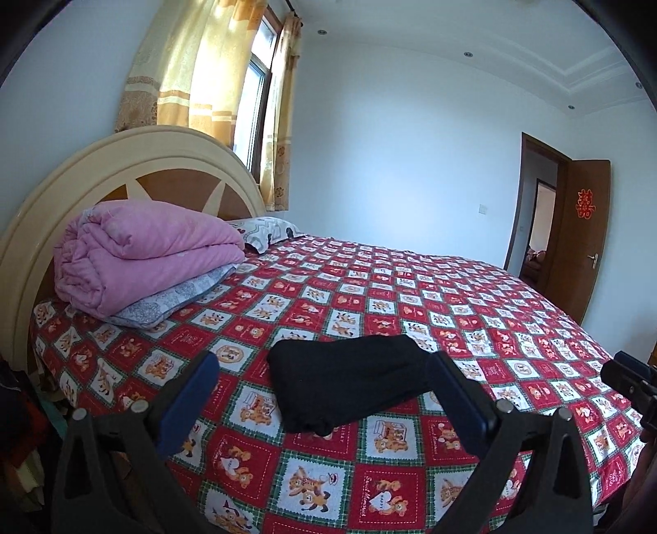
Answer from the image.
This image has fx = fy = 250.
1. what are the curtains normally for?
They cover the window to block light and give privacy.
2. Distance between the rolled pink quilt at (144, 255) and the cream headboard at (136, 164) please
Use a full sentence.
Going straight from the rolled pink quilt at (144, 255) to the cream headboard at (136, 164) covers 49.4 centimeters.
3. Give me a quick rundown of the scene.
It's a bedroom with a big bed covered in a red and white patchwork-style sheet, with folded bedding and a pillow near a curved headboard. A dark cloth item lies on the bed between black gripper parts. There's a curtained window on the left and an open brown door at the back right.
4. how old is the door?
Can't tell the door's age from a photo.
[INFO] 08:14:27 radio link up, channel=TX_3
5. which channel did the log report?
TX_3
